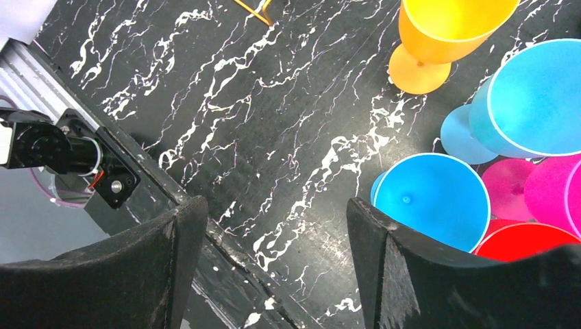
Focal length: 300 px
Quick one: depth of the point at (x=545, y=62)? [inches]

9.0

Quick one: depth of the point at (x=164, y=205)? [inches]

18.5

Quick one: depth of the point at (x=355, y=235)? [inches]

5.1

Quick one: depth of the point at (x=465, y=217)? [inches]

9.5

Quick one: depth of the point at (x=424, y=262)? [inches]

2.6

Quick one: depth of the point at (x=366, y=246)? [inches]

4.5

